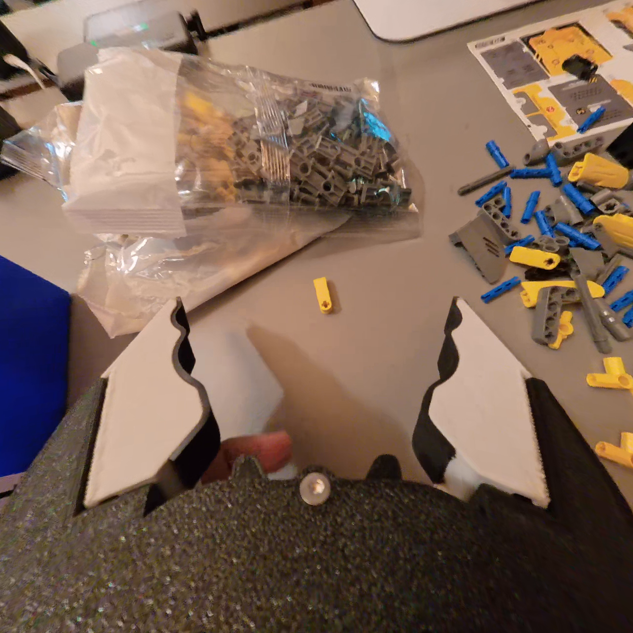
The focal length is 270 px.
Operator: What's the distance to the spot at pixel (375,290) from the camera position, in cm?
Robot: approx. 17.3 centimeters
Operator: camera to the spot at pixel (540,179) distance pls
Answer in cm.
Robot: approx. 18.5 centimeters
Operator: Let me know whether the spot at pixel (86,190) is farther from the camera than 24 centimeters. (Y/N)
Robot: N
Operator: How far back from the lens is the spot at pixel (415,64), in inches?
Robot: approx. 9.3 inches
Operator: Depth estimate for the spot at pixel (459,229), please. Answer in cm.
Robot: approx. 16.6 centimeters
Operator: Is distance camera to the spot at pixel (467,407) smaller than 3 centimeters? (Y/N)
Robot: N
